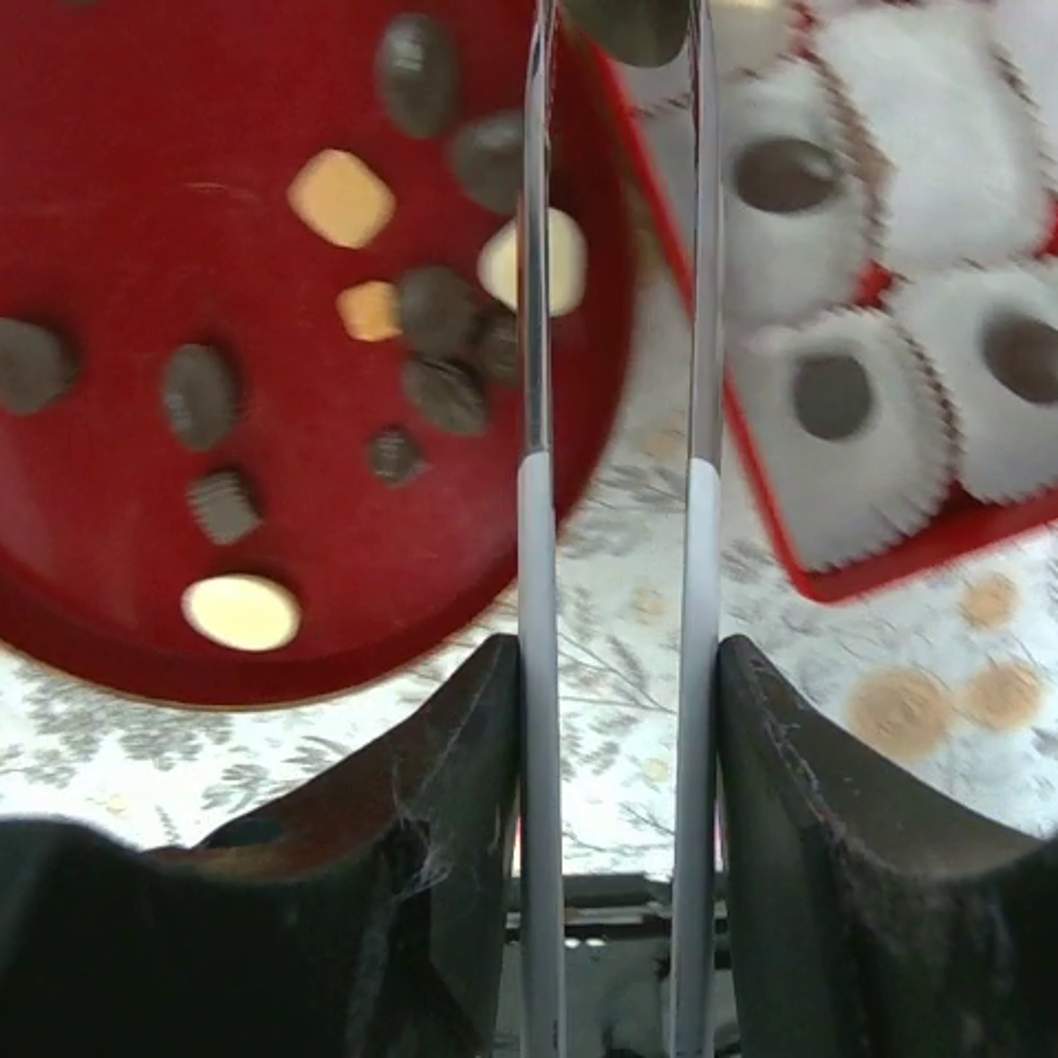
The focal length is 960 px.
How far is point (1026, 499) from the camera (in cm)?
32.4
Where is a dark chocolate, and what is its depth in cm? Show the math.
Position in the image: (417, 56)
Edge pixels: (375, 76), (457, 76)
Size in pixels = 457 - 375 = 82 px
Real size ≈ 2.6 cm
Distance from the camera = focal length × real size / size in pixels = 960 × 2.6 / 82 = 30.4 cm
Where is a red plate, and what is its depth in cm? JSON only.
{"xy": [144, 111], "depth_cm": 32.5}
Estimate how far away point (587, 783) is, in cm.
38.0
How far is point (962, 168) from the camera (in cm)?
31.7
